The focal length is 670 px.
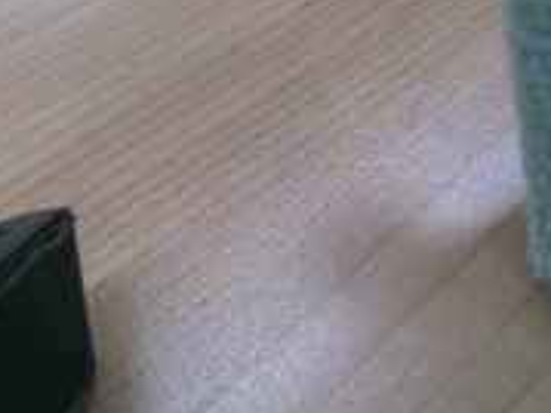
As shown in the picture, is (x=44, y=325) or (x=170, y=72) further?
(x=170, y=72)

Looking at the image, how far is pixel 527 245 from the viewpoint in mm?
103

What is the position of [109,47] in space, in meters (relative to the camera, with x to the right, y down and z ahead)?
(-0.030, -0.029, 0.127)

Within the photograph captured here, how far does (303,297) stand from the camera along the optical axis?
0.102 m

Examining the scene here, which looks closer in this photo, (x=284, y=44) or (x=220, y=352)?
(x=220, y=352)

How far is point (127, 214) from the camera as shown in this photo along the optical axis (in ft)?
0.363

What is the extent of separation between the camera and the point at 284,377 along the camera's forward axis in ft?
0.315

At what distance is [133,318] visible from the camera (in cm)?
10.2

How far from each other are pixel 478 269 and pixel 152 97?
63 millimetres

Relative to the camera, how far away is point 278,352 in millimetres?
98

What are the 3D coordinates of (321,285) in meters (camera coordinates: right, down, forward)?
(0.007, 0.012, 0.102)

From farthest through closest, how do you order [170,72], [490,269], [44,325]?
[170,72]
[490,269]
[44,325]

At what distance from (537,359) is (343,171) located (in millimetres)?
43

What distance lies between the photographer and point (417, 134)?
114 millimetres

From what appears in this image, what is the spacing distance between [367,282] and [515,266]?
0.024m

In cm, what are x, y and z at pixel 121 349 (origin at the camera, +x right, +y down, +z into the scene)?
(-2.2, 2.1, 10.0)

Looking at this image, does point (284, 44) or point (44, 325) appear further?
point (284, 44)

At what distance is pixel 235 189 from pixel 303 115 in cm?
1.8

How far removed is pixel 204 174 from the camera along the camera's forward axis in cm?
11.3

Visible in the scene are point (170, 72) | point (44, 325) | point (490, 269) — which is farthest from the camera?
point (170, 72)

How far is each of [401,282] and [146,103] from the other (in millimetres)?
55

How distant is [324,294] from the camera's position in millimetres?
102
